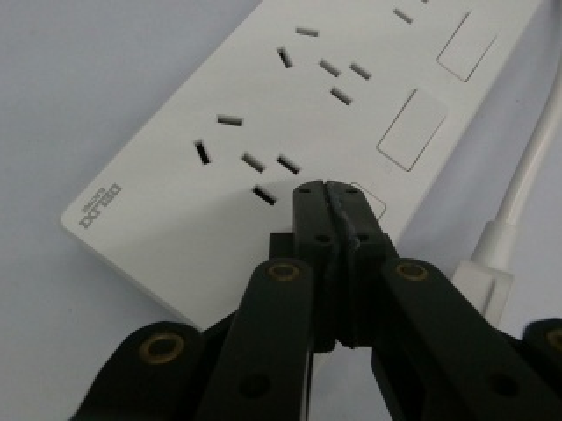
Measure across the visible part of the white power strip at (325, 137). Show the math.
Physical size ≈ 8.5 cm
Edges: (224, 42), (410, 216)
Size in the image = √((410 - 224)² + (216 - 42)²) = 255 px
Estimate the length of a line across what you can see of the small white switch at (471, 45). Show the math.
Physical size ≈ 1.3 cm
Edges: (454, 34), (483, 53)
Size in the image = √((483 - 454)² + (53 - 34)²) = 35 px
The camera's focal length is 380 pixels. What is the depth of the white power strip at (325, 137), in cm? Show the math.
Depth = focal length × physical size / size in the image = 380 × 8.5 / 255 = 12.7 cm
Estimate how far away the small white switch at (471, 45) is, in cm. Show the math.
Depth = focal length × physical size / size in the image = 380 × 1.3 / 35 = 14.1 cm
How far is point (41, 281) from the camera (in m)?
0.12
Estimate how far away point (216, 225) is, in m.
0.11
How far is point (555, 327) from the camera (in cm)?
6.2
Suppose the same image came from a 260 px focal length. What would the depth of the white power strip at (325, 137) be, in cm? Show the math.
Depth = focal length × physical size / size in the image = 260 × 8.5 / 255 = 8.7 cm
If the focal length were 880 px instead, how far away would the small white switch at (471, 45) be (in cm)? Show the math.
Depth = focal length × physical size / size in the image = 880 × 1.3 / 35 = 32.7 cm
